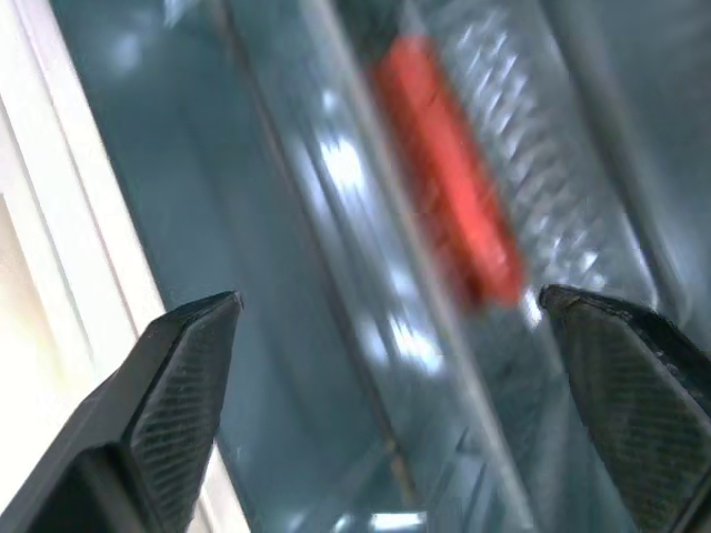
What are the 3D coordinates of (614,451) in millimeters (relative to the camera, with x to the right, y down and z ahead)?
(48, 33, 78)

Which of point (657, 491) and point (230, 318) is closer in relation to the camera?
point (657, 491)

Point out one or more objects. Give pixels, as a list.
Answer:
- silver ridged metal sausage tray [532, 200]

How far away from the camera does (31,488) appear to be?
0.180 ft

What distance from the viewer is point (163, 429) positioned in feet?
0.210

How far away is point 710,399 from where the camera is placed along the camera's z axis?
6.0cm

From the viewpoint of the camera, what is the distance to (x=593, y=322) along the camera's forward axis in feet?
0.271

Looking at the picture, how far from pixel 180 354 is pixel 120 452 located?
17mm

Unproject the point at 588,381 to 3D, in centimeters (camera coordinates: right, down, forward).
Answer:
(4.8, 2.3, 8.7)

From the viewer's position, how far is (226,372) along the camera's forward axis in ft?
0.302

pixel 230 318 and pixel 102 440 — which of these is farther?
pixel 230 318

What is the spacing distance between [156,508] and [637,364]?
0.077 metres

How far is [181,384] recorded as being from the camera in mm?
70

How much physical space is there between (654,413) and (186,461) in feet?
0.242

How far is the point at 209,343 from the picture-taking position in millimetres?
83

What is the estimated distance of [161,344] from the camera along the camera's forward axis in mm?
70
